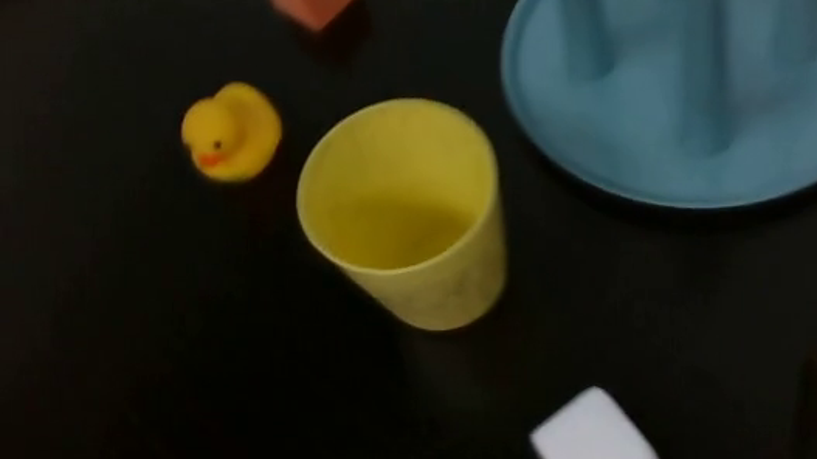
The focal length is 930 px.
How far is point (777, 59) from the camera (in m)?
0.464
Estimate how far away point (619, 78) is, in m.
0.473
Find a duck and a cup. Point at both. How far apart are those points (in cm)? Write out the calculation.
Duck: pixel (233, 131), depth ≈ 46.4 cm
Cup: pixel (397, 194), depth ≈ 41.6 cm
Offset in the image plane ≈ 9.0 cm
Depth offset = 46.4 - 41.6 = 4.8 cm
Distance = sqrt(offset in the image plane^2 + depth offset^2) = sqrt(9.0^2 + 4.8^2) = 10.2 cm
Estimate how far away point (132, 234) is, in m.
0.477
